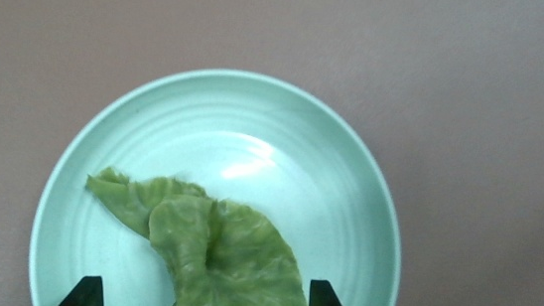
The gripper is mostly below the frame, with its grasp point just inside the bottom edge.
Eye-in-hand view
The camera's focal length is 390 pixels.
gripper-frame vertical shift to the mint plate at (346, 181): Up: 39 mm
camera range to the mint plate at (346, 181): 241 mm
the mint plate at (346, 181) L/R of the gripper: Right
